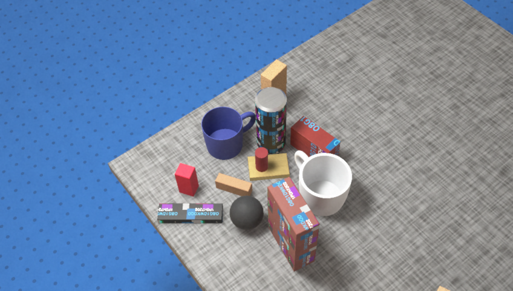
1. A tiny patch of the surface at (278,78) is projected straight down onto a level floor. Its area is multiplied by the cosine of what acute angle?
about 89 deg
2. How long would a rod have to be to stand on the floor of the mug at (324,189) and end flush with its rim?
about 7.2cm
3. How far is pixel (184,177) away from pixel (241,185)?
about 9.9cm
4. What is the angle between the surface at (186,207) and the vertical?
about 90 deg
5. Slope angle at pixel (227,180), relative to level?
about 1 deg
